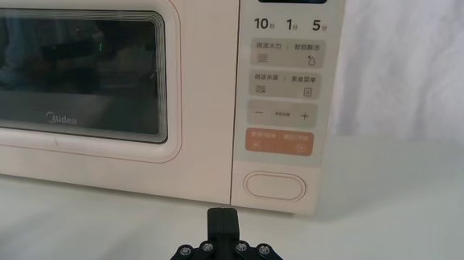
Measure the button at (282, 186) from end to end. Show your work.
True span ≈ 5.8 cm
Endpoints: (243, 182), (306, 189)
Span in pixels = √((306 - 243)² + (189 - 182)²) = 63 px
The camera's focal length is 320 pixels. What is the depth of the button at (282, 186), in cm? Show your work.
Distance = focal length · true span / span in pixels = 320 · 5.8 / 63 = 29.5 cm
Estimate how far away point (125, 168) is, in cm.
32.2
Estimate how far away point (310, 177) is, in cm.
28.6
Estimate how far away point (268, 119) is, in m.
0.274
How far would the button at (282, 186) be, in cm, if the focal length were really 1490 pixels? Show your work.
Distance = focal length · true span / span in pixels = 1490 · 5.8 / 63 = 137.2 cm
